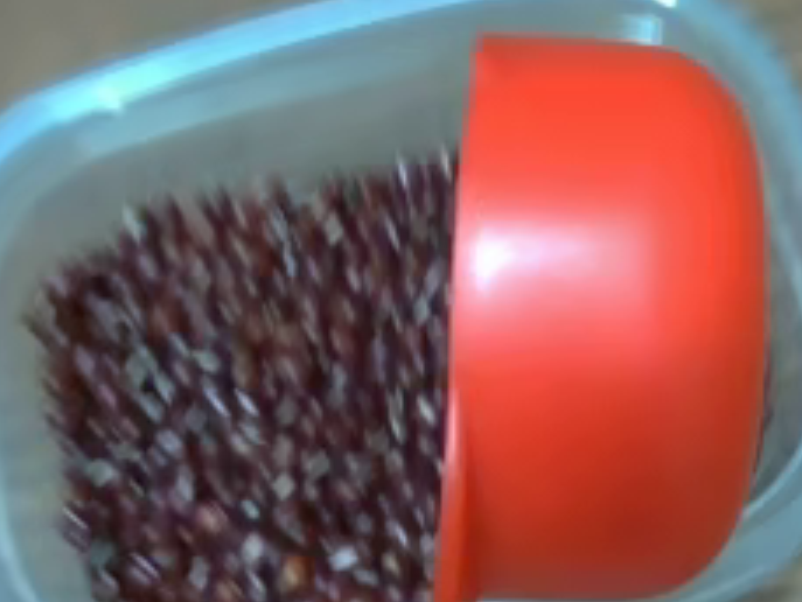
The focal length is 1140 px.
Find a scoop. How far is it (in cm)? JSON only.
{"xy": [611, 239], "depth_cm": 9.7}
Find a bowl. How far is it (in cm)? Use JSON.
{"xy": [316, 89], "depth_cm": 21.2}
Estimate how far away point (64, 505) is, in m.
0.213
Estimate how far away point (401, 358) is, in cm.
22.8
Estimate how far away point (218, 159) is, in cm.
21.9
